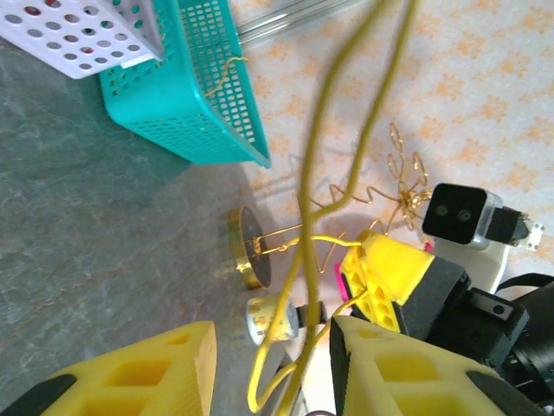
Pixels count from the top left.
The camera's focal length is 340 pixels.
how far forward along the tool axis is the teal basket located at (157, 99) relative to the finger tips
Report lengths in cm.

23.4 cm in the pointing direction.

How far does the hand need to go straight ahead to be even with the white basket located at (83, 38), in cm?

19.8 cm forward.

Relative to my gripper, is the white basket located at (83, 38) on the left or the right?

Pretty sure it's left.

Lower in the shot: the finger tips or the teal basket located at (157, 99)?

In the shot, the finger tips appear lower than the teal basket located at (157, 99).

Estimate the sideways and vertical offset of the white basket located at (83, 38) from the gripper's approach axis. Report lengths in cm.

Move the gripper 13.9 cm left and 7.6 cm up.

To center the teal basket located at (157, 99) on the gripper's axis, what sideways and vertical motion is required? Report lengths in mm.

To line the gripper up with the teal basket located at (157, 99) in its own frame, it should move 105 mm left and 29 mm up.

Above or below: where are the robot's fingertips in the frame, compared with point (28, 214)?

In the frame, the robot's fingertips are below point (28, 214).

